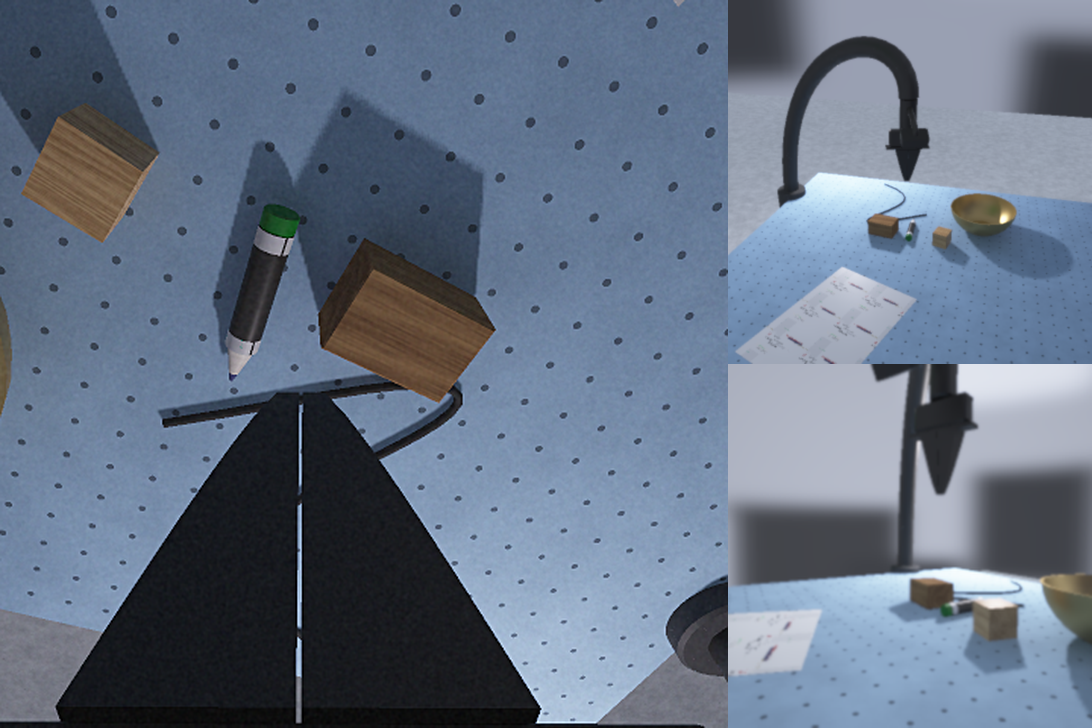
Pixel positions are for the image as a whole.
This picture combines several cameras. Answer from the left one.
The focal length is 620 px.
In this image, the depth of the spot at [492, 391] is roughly 38.2 centimetres.
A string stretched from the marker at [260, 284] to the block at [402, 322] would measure 7.4 centimetres.
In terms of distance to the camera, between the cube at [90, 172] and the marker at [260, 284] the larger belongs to the marker.
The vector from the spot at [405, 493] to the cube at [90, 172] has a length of 27.5 centimetres.
